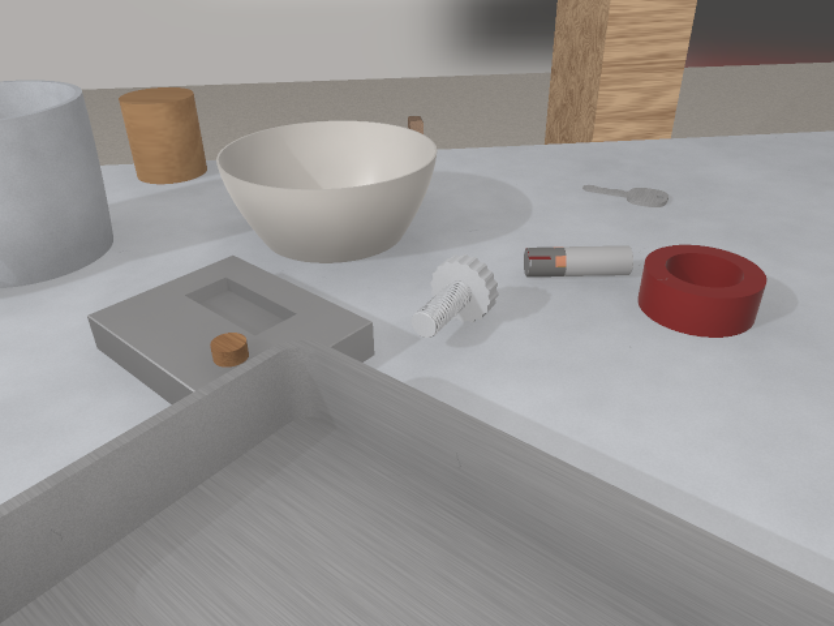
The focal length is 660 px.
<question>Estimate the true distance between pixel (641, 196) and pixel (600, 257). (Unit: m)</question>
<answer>Approx. 0.111 m</answer>
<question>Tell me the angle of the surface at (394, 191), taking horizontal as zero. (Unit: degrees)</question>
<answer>Approx. 79 degrees</answer>
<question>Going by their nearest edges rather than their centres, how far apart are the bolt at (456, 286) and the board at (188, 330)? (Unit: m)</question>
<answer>Approx. 0.015 m</answer>
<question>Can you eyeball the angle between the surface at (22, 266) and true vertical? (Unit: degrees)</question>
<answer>Approx. 5 degrees</answer>
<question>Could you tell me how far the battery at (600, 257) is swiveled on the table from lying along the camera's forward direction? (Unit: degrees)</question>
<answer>Approx. 89 degrees</answer>
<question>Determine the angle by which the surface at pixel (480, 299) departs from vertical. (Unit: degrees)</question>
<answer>Approx. 0 degrees</answer>
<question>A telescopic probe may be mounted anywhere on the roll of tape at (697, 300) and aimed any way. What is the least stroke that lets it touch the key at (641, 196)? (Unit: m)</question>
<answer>Approx. 0.091 m</answer>
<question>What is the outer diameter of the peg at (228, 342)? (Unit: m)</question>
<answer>Approx. 0.013 m</answer>
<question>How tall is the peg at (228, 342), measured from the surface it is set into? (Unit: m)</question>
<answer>Approx. 0.006 m</answer>
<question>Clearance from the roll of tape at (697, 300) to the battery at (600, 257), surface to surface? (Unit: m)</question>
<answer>Approx. 0.009 m</answer>
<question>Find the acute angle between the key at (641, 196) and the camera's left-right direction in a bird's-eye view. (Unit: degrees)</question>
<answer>Approx. 27 degrees</answer>
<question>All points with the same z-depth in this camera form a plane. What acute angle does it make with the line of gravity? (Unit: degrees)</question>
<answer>Approx. 32 degrees</answer>
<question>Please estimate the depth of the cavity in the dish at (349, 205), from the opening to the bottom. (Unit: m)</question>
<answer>Approx. 0.042 m</answer>
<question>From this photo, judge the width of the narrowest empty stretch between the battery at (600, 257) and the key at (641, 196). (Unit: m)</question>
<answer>Approx. 0.085 m</answer>
